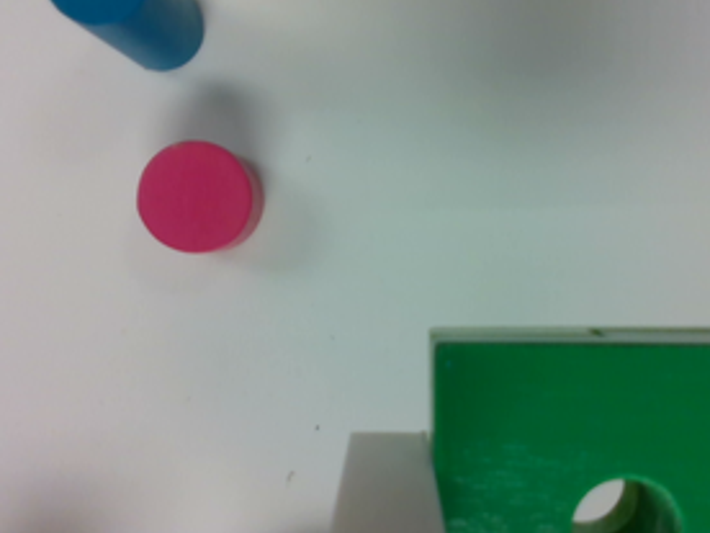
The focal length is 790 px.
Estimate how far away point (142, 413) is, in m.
0.270
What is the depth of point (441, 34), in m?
0.270
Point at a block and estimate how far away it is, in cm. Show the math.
Location: (199, 191)
Edges: (199, 142), (199, 251)
Span in pixels = 251 − 142 = 109 px
Real span ≈ 3.3 cm
Distance from the camera = focal length × real span / span in pixels = 790 × 3.3 / 109 = 23.9 cm
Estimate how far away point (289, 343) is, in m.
0.271
